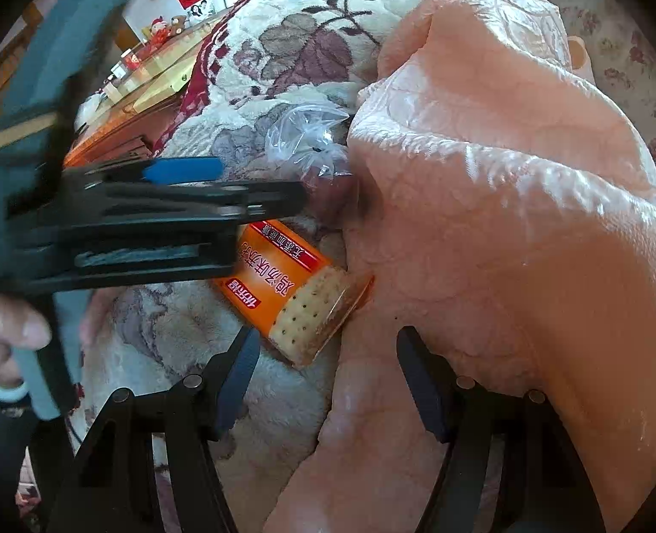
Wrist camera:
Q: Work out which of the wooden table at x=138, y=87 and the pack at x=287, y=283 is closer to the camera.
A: The pack
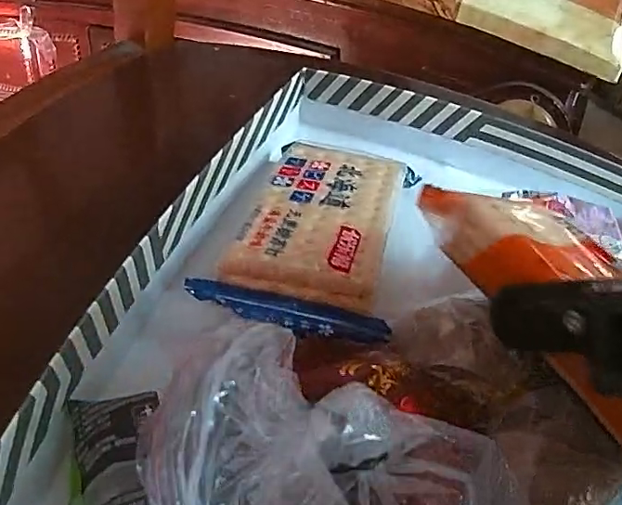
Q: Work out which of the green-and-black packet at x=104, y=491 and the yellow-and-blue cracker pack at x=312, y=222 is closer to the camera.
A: The green-and-black packet
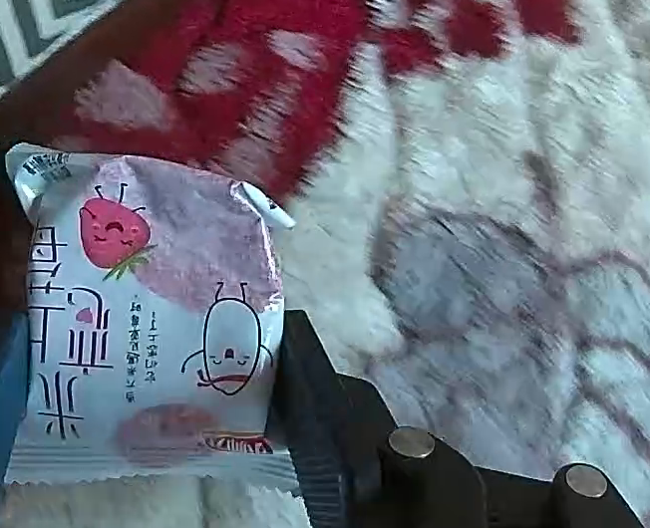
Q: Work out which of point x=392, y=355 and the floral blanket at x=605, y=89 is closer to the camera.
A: Point x=392, y=355
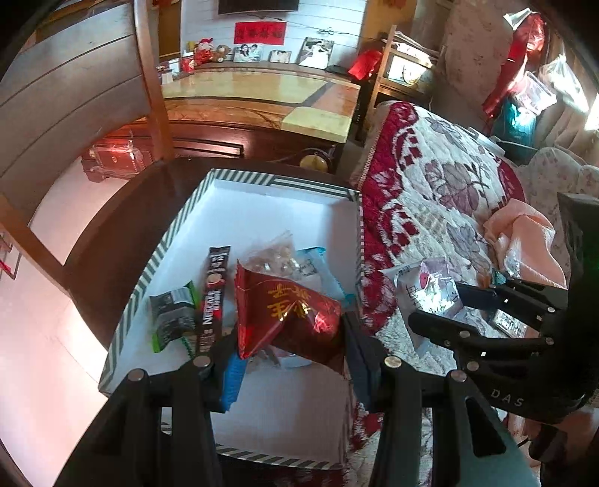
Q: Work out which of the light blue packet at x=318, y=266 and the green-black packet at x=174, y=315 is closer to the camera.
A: The green-black packet
